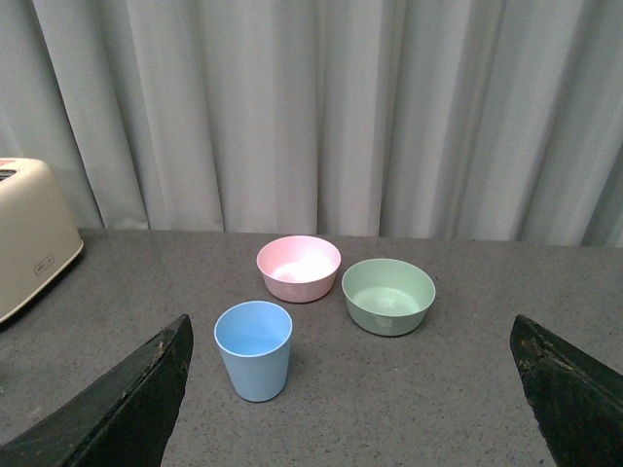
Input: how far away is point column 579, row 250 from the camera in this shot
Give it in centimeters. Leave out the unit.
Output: 66.3
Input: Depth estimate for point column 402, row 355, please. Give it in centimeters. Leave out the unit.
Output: 46.0
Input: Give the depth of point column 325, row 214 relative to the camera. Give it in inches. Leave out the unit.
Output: 28.2
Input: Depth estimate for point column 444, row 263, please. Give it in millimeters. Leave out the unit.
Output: 631
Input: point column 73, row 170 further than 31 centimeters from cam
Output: yes
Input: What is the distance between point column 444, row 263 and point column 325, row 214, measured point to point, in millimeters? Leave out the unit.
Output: 225
